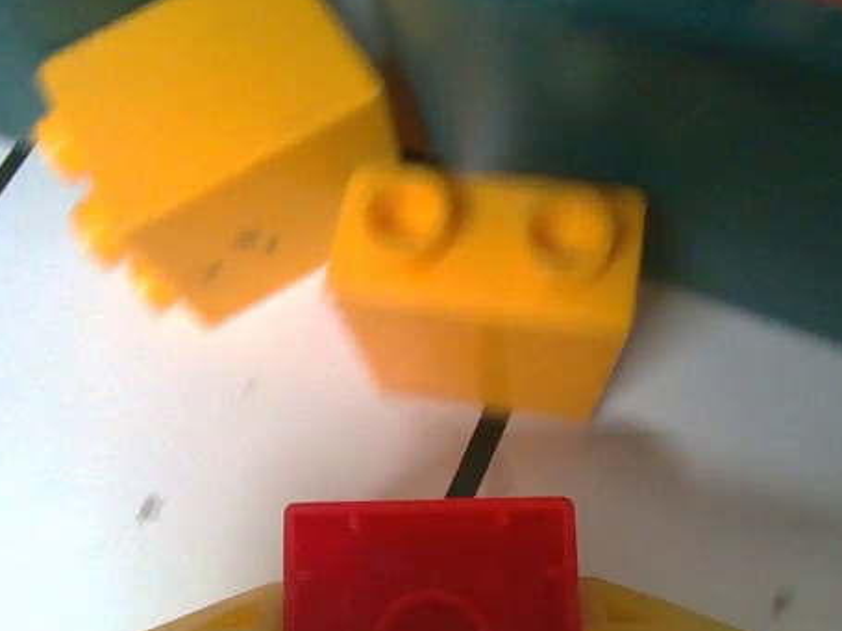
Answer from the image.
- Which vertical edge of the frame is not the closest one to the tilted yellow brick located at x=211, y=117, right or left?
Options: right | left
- right
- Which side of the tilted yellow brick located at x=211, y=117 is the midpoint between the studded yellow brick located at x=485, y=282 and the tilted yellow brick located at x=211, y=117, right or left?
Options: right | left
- right
